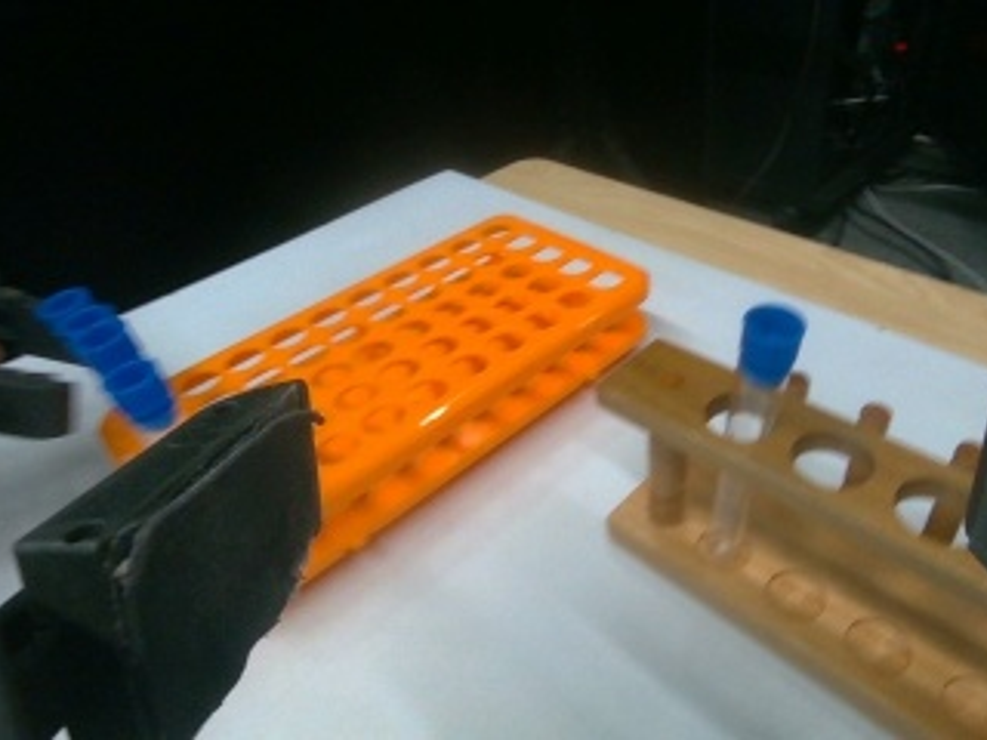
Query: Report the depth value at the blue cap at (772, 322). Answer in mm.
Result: 177
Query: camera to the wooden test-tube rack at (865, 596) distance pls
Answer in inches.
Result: 9.1
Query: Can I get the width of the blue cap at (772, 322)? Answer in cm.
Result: 1.4
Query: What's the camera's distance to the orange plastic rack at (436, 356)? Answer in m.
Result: 0.315
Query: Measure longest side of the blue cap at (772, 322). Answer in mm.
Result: 21
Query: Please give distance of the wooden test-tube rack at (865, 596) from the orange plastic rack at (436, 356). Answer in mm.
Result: 204
